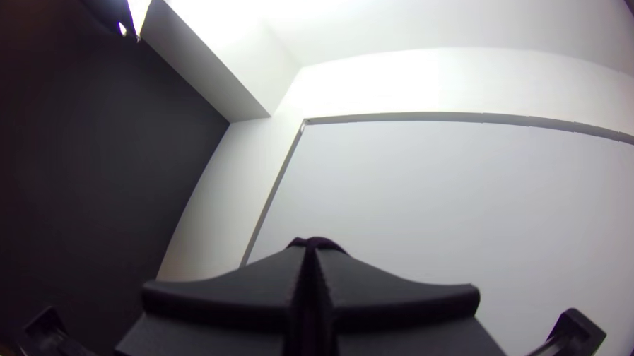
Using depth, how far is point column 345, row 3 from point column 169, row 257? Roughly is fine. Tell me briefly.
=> Somewhere around 135 centimeters.
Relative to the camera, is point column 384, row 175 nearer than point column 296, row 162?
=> yes
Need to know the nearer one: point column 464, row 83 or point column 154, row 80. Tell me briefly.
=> Point column 464, row 83 is nearer.
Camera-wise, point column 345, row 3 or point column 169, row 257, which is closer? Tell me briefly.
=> Point column 345, row 3 is closest.
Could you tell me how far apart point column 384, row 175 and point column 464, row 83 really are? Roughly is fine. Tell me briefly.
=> Approximately 43 centimeters.
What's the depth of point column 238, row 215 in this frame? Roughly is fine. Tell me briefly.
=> Depth: 85 centimeters.
